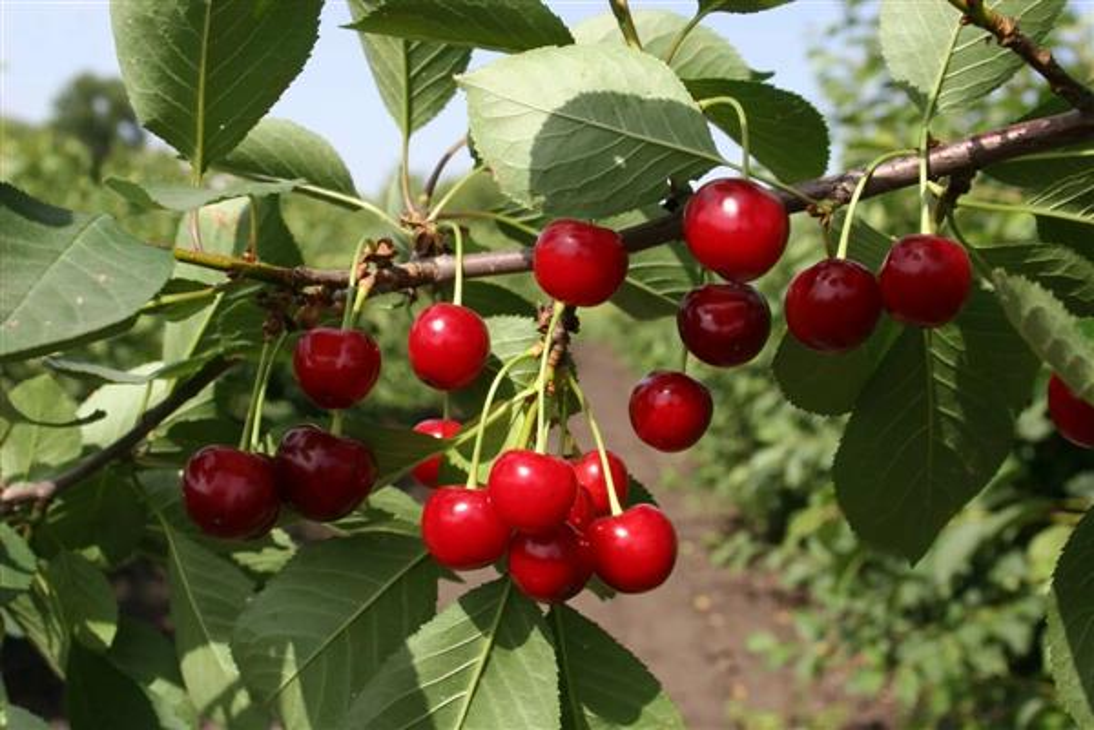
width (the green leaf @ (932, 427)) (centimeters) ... 3.6
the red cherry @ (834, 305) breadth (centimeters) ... 2.0
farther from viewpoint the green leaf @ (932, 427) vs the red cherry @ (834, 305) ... green leaf
